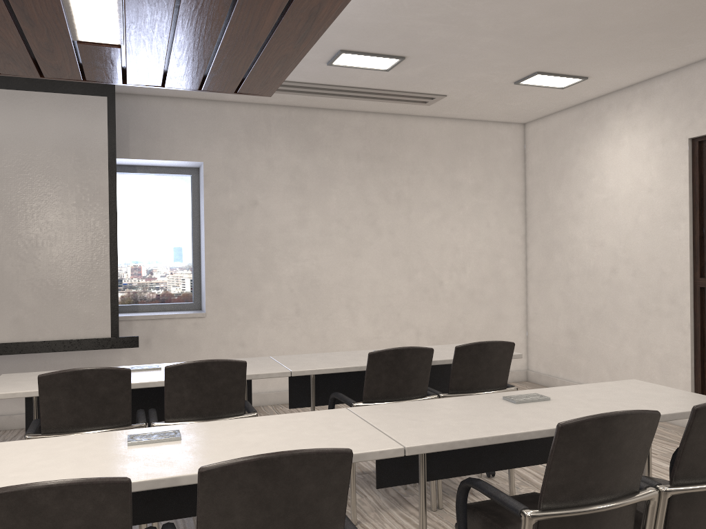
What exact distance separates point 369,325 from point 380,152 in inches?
70.9

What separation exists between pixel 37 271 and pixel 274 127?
8.26 ft

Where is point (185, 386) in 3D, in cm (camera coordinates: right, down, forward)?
(-78, 56, 283)

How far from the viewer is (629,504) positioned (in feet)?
6.15

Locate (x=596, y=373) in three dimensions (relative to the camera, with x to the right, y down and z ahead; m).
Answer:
(2.36, 1.06, 5.95)

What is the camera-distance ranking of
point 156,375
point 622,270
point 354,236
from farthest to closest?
point 354,236, point 622,270, point 156,375

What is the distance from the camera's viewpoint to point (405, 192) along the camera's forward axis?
646cm

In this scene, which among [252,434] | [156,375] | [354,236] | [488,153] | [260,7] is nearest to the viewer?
[252,434]

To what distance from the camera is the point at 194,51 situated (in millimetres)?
3106

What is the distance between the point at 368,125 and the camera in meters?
6.32

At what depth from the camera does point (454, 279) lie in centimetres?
666

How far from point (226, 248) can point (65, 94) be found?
1.89 metres

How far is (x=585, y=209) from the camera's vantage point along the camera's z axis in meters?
6.06

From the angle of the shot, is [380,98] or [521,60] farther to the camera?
[380,98]

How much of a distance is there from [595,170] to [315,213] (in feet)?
9.05

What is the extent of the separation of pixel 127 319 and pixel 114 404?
9.58 ft

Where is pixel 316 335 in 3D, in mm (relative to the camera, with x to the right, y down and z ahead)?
(-370, 713, 6128)

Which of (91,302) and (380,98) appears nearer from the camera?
(91,302)

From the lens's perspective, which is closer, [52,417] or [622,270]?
[52,417]

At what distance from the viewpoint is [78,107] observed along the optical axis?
4805mm

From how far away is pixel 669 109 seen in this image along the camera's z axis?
510 centimetres

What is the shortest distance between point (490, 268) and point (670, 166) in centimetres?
222

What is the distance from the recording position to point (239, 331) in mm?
5865
